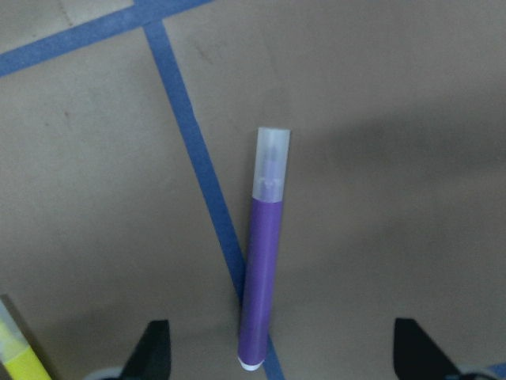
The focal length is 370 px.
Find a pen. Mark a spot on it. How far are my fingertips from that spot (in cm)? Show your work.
Where the fingertips would meet: at (283, 323), depth ~ 16.0 cm
Pen: at (273, 140), depth ~ 17.8 cm
Ahead = object depth - fingertip depth = 17.8 - 16.0 = 1.8 cm
Right of the fingertips ~ -0.4 cm
Down from the fingertips ~ -8.2 cm
Distance = sqrt(ahead**2 + right**2 + down**2) = sqrt(1.8**2 + (-0.4)**2 + (-8.2)**2) = 8.4 cm
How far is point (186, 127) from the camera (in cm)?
18.6
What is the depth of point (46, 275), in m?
0.208
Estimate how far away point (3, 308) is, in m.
0.212
